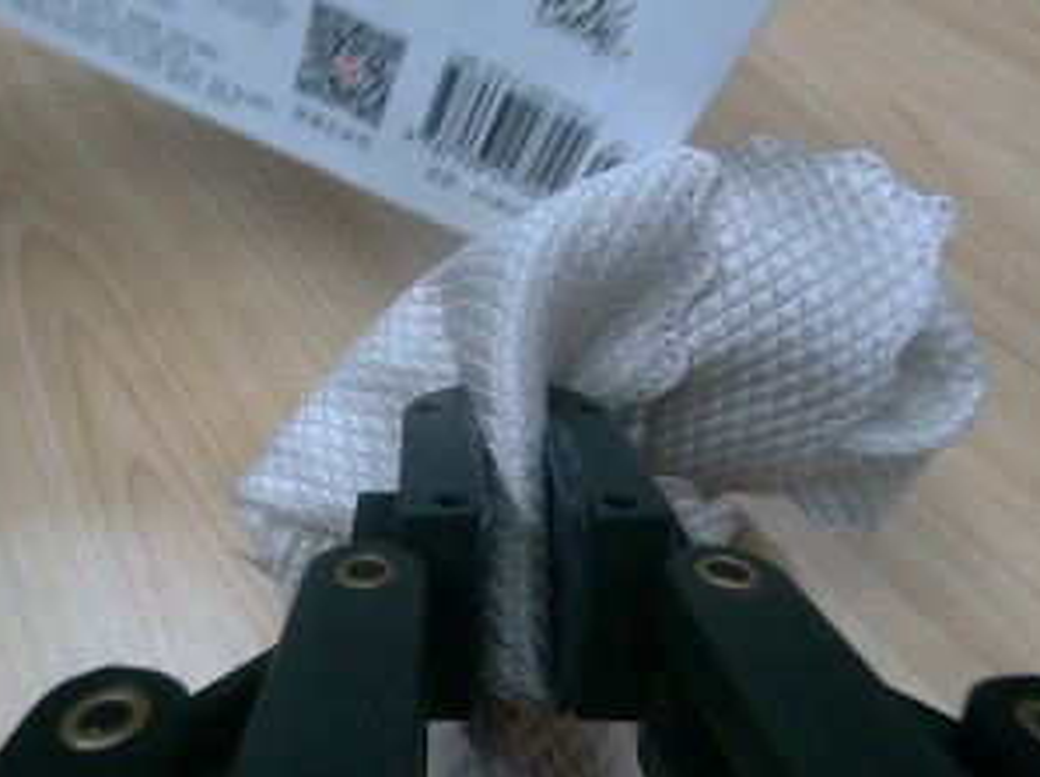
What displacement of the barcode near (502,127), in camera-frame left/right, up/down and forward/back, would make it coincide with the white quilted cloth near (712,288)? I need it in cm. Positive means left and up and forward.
-2.4, -3.8, -4.2
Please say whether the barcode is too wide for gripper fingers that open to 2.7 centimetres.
Nope
